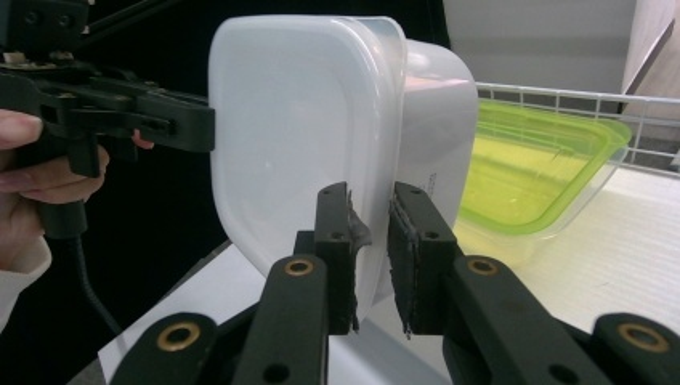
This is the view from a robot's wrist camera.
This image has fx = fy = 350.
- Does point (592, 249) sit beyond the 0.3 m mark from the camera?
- yes
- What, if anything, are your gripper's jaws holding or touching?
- Your jaws are closed around the edge of a whitish translucent plastic piece that looks like a container or its lid.
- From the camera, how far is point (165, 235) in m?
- 1.164 m
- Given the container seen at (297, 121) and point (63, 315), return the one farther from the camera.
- point (63, 315)
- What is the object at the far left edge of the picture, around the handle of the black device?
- A person's hand
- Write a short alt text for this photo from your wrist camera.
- Black gripper jaws at the edge of a white translucent plastic container, with a green-lidded one behind it.
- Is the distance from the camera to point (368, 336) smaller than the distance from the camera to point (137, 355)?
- no
